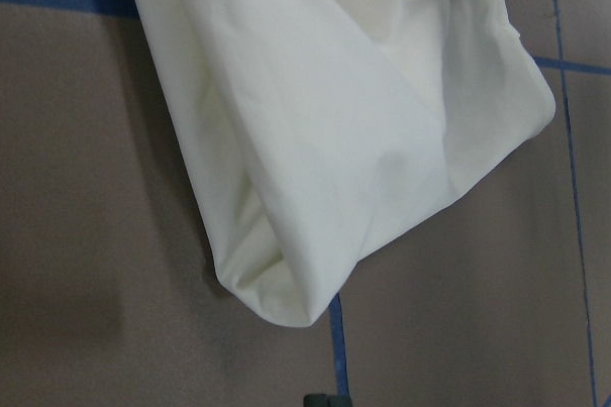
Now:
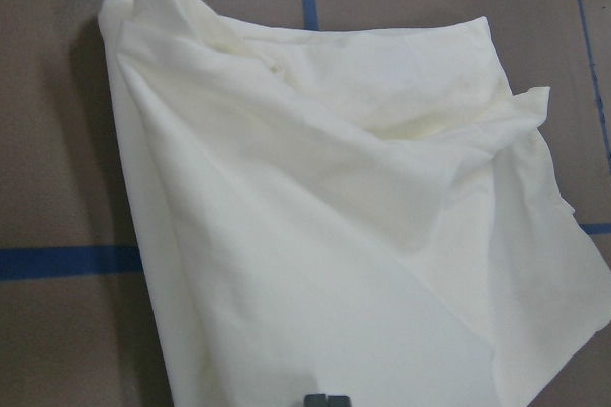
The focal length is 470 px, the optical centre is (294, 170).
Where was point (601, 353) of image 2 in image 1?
[537, 166]
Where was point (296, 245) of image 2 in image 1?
[277, 5]
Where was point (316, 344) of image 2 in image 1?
[300, 91]
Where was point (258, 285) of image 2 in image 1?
[247, 29]
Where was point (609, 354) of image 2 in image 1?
[544, 168]
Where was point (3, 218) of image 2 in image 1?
out of view
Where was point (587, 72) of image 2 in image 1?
out of view
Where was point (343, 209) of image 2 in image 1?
out of view
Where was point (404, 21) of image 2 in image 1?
out of view
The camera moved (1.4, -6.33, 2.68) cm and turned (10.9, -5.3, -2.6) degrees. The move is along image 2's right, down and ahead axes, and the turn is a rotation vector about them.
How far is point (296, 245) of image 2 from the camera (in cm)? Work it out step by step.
In image 1: (277, 5)
Lens distortion: small
With the camera's turn undone = (277, 5) rotated by (-10.9, 5.3, 2.6) degrees = (326, 100)
Disparity in y = 100 - 245 = -145 px
Pixels from centre = 100 - 170 = -70 px
Depth = (focal length × move down - pixels from centre × move ahead) / disparity = (470 × (-6.33) - (-70) × 2.68) / (-145) = (-2975.1 - (-187.6)) / (-145) = -2787.5 / (-145) = 19.2 cm
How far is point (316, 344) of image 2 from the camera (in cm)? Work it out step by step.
In image 1: (300, 91)
Lens distortion: small
With the camera's turn undone = (300, 91) rotated by (-10.9, 5.3, 2.6) degrees = (345, 182)
Disparity in y = 182 - 344 = -162 px
Pixels from centre = 182 - 170 = 12 px
Depth = (focal length × move down - pixels from centre × move ahead) / disparity = (470 × (-6.33) - 12 × 2.68) / (-162) = (-2975.1 - 32.16) / (-162) = -3007.26 / (-162) = 18.6 cm
